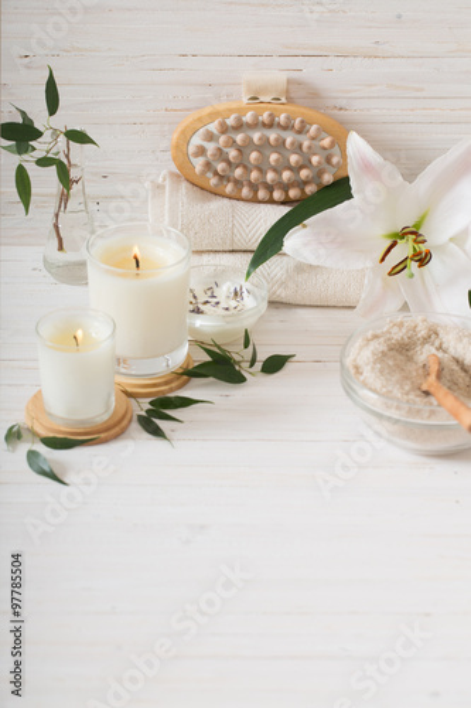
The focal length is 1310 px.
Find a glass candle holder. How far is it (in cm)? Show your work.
Pixel: (143, 293)
Endpoints: (130, 224), (157, 375)
Span in pixels = √((157 − 130)² + (375 − 224)²) = 153 px
Physical span ≈ 11.6 cm
Depth = focal length × physical span / span in pixels = 1310 × 11.6 / 153 = 99.3 cm
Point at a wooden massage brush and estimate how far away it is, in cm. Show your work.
Pixel: (260, 150)
Endpoints: (171, 147), (345, 153)
Span in pixels = √((345 − 171)² + (153 − 147)²) = 174 px
Physical span ≈ 14.6 cm
Depth = focal length × physical span / span in pixels = 1310 × 14.6 / 174 = 109.9 cm
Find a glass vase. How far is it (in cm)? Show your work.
Pixel: (70, 224)
Endpoints: (67, 283), (74, 145)
Span in pixels = √((74 − 67)² + (283 − 145)²) = 138 px
Physical span ≈ 11.8 cm
Depth = focal length × physical span / span in pixels = 1310 × 11.8 / 138 = 112.0 cm
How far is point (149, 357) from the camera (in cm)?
99.7
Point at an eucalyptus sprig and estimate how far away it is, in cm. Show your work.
Pixel: (235, 363)
Endpoints: (181, 373), (294, 356)
Span in pixels = √((294 − 181)² + (373 − 356)²) = 114 px
Physical span ≈ 8.9 cm
Depth = focal length × physical span / span in pixels = 1310 × 8.9 / 114 = 102.3 cm
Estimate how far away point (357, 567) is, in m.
0.87
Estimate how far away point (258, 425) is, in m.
0.98
